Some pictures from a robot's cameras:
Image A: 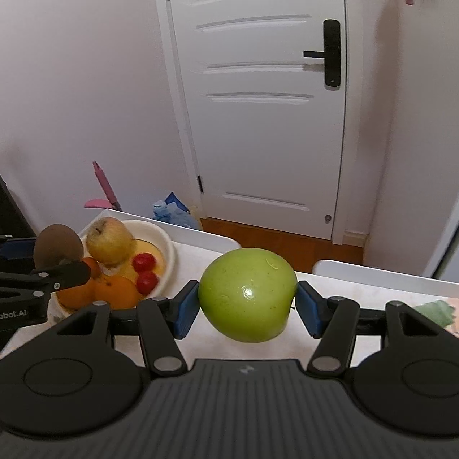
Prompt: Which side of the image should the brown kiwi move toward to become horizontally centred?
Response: Right

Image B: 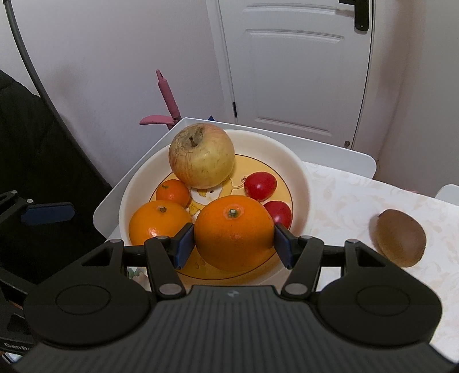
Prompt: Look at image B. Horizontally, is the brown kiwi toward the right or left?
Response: Right

